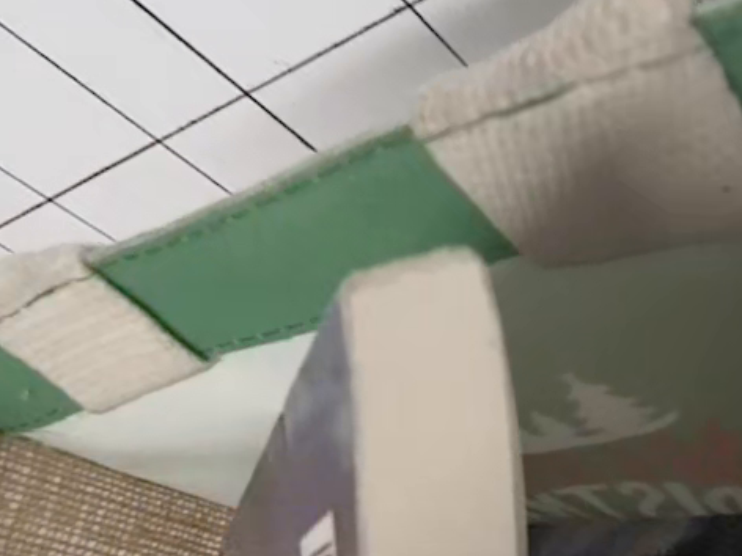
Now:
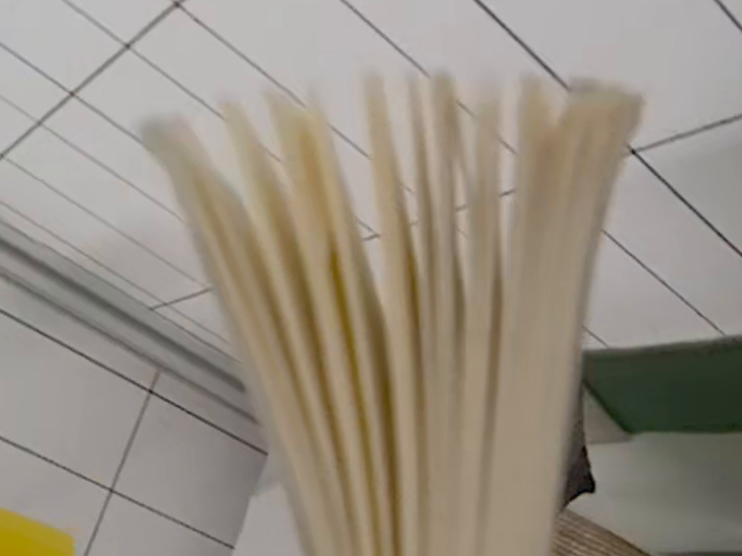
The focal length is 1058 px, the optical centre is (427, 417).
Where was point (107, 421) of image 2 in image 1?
out of view
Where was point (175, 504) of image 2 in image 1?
out of view
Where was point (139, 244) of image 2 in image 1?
out of view
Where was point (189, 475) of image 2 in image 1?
out of view
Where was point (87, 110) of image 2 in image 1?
out of view
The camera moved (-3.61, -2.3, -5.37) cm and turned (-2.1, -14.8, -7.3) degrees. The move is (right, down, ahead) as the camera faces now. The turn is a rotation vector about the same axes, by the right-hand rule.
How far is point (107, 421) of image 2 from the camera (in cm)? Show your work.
In image 1: out of view, so can't triangulate
Estimated depth ≈ 86.3 cm
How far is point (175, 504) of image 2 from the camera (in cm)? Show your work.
In image 1: out of view, so can't triangulate
Estimated depth ≈ 89.4 cm
